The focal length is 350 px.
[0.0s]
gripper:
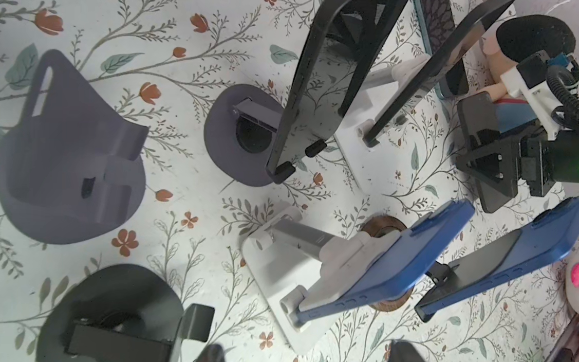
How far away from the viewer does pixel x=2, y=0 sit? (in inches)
9.2 inches

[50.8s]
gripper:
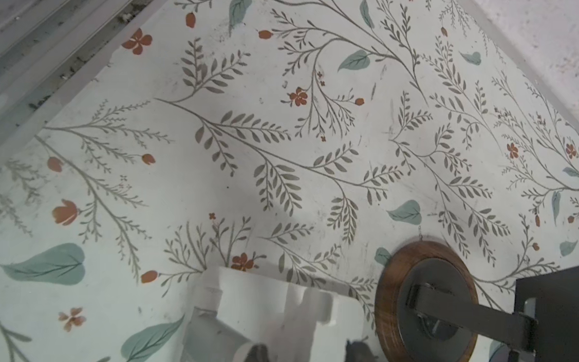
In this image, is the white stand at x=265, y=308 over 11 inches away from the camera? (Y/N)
N

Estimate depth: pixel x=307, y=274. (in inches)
9.0 inches

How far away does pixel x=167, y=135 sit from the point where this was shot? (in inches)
8.3 inches

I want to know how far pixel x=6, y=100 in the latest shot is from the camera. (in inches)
7.9 inches

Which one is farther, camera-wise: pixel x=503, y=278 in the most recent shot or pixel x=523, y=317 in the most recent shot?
pixel x=503, y=278 in the most recent shot

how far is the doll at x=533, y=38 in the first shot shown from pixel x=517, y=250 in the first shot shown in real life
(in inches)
14.3 inches

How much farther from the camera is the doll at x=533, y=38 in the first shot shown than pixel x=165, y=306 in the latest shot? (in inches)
10.0 inches

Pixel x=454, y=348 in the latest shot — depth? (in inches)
9.7 inches

